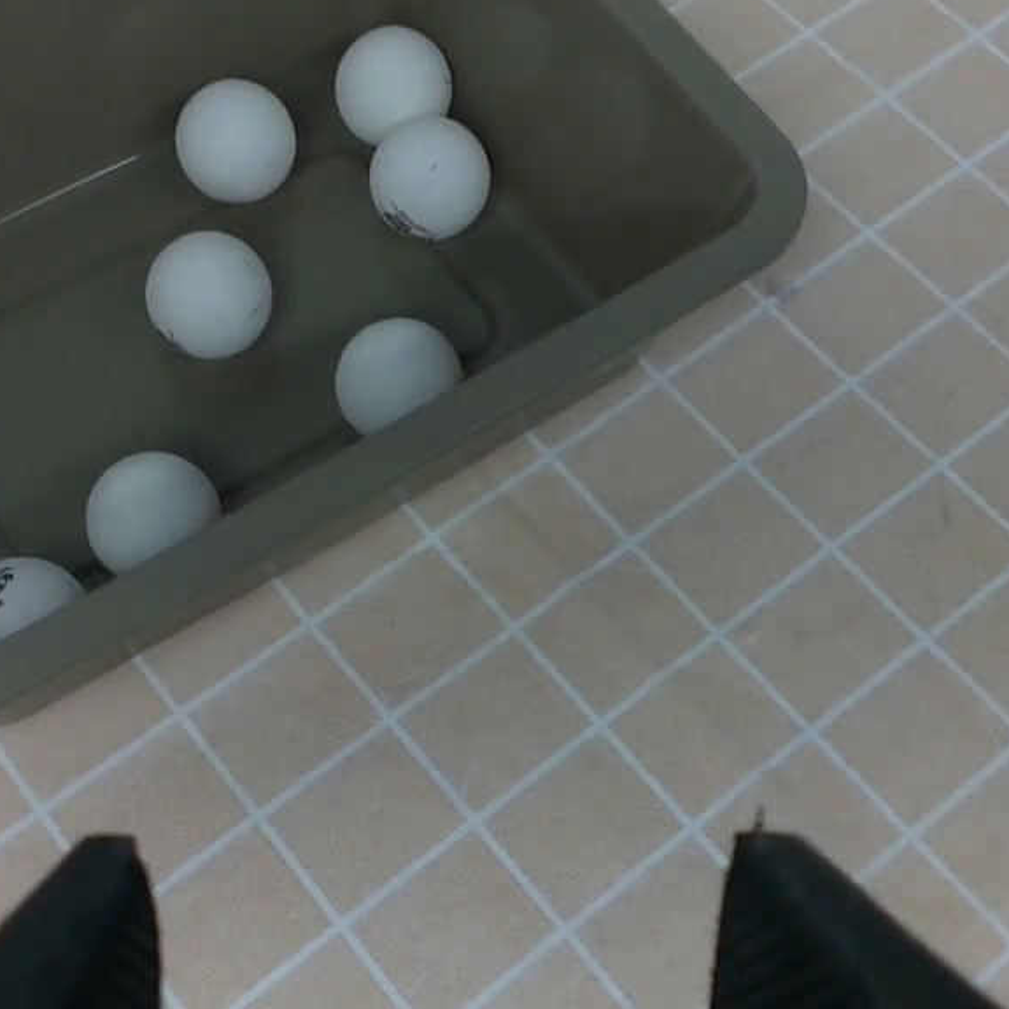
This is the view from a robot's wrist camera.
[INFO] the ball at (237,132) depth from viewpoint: 20 inches
